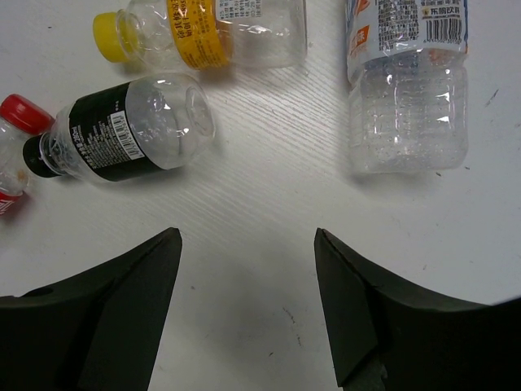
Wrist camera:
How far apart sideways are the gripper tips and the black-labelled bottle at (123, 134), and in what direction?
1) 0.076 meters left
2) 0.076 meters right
1
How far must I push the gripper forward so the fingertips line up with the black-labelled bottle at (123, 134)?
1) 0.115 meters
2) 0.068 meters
2
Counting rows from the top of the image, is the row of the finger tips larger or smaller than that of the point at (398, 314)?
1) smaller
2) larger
1
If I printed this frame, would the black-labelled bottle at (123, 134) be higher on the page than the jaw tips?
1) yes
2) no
1
